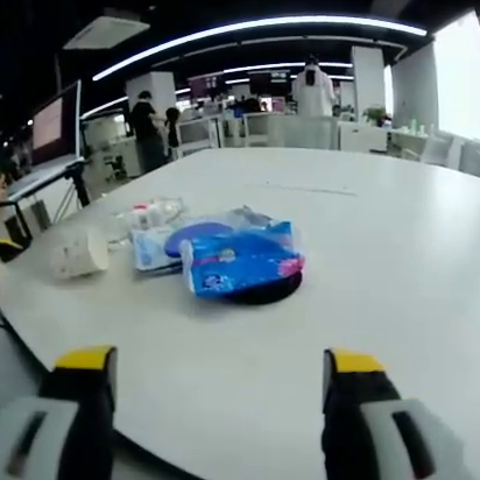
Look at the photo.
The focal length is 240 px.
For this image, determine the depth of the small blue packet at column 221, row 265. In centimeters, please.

27.1

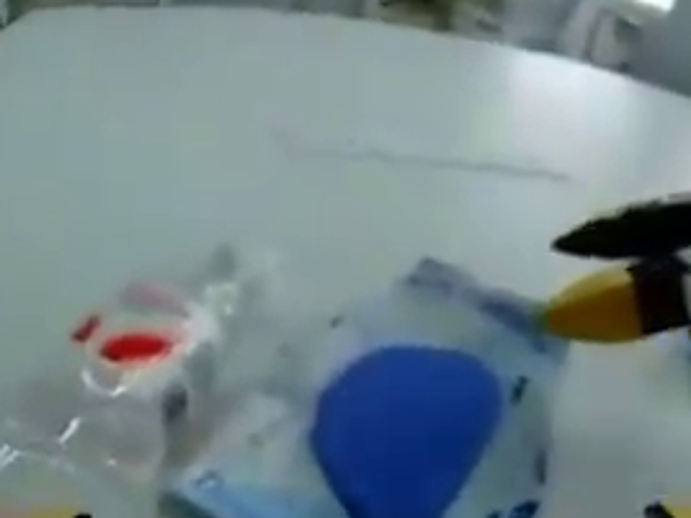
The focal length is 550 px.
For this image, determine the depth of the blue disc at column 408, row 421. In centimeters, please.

23.9

